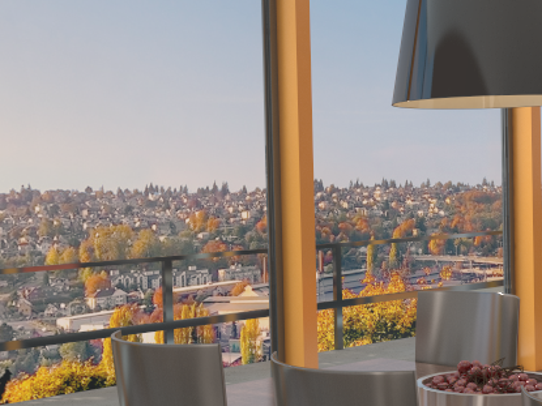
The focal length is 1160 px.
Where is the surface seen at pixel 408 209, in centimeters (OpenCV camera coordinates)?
(90, 4, 752)

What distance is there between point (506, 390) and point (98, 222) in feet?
10.6

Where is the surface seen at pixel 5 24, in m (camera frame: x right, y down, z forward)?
(-1.27, -0.86, 5.66)

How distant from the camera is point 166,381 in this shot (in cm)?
311

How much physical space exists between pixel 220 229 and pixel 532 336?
9.17 ft

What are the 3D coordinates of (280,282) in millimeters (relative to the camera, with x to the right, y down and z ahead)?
(55, 465, 6754)

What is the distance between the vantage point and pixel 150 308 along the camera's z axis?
244 inches

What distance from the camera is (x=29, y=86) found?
5741 mm

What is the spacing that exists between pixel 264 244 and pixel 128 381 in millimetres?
3544

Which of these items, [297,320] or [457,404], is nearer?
[457,404]

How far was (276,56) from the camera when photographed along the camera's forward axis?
6.74 meters

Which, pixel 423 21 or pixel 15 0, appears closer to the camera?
pixel 423 21

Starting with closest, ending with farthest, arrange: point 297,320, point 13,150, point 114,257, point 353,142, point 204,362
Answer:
point 204,362 < point 13,150 < point 114,257 < point 297,320 < point 353,142

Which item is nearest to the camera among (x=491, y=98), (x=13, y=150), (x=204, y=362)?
(x=204, y=362)

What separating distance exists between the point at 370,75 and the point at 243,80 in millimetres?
1037

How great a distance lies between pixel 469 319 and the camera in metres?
4.27

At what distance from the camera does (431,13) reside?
3.08 metres

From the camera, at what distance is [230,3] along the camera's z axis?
6561 millimetres

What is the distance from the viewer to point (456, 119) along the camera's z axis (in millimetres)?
7843

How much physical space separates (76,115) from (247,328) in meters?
1.60

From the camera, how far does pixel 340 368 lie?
4165mm

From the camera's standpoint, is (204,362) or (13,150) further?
(13,150)

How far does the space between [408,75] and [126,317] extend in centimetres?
332
